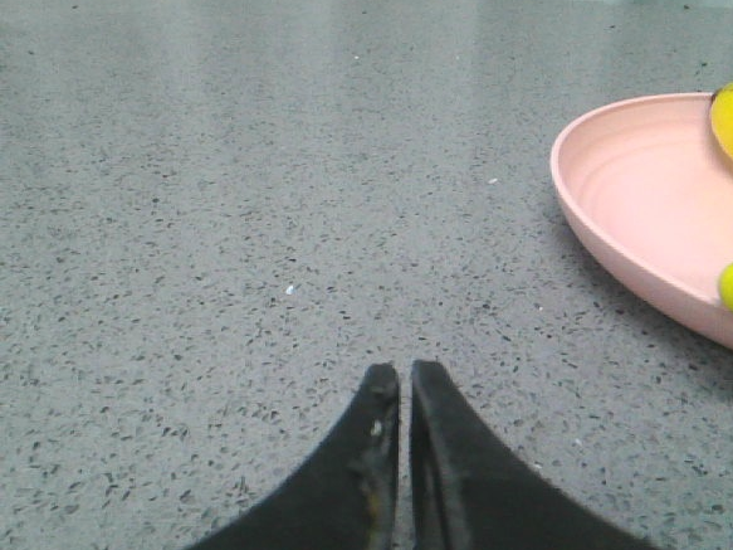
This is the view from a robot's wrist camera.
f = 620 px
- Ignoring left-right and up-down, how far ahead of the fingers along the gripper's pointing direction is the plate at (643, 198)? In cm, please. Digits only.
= 16.8
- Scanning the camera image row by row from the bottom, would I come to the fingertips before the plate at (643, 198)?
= yes
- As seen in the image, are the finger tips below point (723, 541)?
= no
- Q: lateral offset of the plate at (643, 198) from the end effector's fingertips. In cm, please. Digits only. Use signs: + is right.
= 10.8
